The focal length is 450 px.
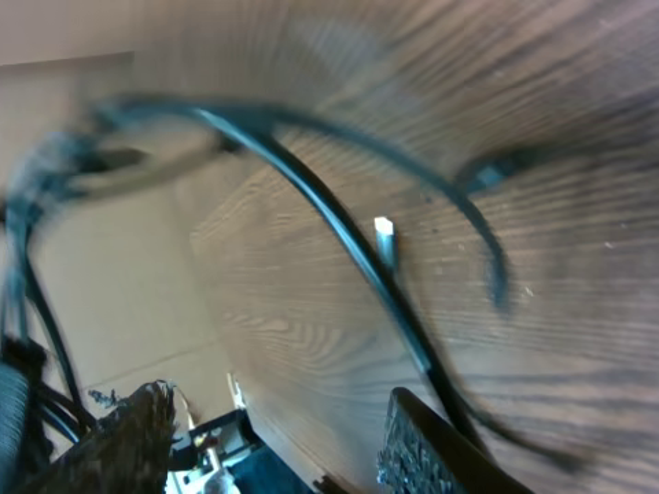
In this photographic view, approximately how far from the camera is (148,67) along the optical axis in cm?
74.9

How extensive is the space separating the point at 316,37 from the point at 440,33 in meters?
0.106

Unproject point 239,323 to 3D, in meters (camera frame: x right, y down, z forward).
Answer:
(-0.150, 0.126, 0.729)

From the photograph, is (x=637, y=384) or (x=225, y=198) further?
(x=225, y=198)

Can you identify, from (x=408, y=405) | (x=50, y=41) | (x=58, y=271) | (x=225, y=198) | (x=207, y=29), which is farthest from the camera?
(x=58, y=271)

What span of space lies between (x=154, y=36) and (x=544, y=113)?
2.099 ft

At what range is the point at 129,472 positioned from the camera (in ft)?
0.213

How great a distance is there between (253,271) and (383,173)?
0.332 meters

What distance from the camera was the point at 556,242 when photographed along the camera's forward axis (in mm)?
183

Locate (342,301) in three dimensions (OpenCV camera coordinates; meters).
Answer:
(0.010, 0.043, 0.362)

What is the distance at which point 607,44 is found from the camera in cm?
14.6

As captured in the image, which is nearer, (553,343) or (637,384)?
(637,384)

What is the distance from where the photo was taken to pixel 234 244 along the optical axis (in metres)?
0.606

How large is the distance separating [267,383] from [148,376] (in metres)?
0.319

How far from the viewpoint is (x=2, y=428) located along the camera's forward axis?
15.5cm

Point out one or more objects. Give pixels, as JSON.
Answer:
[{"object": "blurred cord", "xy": [319, 202]}]

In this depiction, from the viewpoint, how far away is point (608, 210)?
6.37 inches

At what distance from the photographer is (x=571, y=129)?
16.4 centimetres
